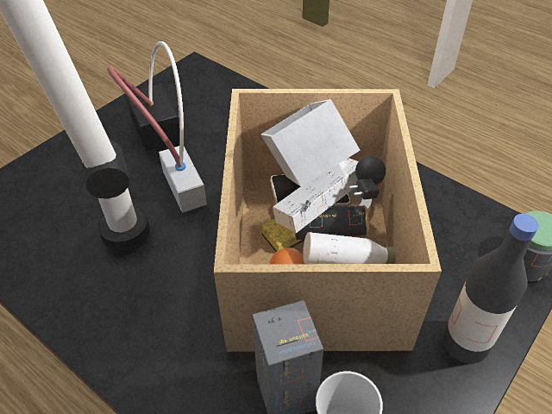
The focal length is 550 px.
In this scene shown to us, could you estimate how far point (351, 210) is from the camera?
96.2 cm

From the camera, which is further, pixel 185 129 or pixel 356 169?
pixel 185 129

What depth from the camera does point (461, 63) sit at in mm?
2621

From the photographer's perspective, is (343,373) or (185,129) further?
(185,129)

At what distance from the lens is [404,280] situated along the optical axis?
740mm

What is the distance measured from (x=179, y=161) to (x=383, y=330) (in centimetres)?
50.5

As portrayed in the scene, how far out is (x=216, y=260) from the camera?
2.429ft

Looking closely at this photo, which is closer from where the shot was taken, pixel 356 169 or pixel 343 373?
pixel 343 373

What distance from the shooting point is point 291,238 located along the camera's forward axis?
39.61 inches

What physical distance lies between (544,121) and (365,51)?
89.1cm

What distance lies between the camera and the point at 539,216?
0.94 metres

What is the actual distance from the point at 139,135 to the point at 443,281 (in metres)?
0.72

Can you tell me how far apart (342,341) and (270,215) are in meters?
0.31

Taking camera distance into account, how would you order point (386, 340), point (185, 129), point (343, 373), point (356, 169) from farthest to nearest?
point (185, 129) → point (356, 169) → point (386, 340) → point (343, 373)

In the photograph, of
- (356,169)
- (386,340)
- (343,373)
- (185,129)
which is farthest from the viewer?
(185,129)

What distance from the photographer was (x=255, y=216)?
3.542 feet

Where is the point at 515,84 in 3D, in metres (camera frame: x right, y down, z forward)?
(1.097, -0.559, 2.503)

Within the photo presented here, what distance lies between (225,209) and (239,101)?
0.28 metres

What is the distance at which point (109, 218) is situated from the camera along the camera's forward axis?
990mm

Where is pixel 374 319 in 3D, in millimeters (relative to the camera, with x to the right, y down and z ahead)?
(146, 167, 815)

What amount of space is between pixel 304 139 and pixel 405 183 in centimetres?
18.5

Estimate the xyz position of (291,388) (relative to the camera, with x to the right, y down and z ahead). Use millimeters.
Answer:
(20, 243, 740)

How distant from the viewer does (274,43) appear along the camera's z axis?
8.999ft
